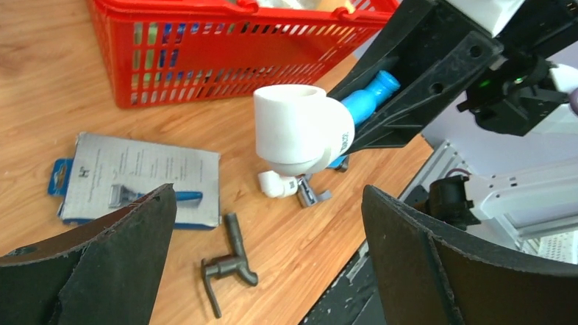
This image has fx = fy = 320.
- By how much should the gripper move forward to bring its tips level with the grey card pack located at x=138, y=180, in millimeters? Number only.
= 154
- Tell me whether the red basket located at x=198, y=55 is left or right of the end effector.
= left
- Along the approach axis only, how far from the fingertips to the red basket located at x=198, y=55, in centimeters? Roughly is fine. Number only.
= 27
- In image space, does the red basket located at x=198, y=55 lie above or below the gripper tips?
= above
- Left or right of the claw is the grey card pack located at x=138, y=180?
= left
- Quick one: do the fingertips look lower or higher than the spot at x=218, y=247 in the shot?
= higher
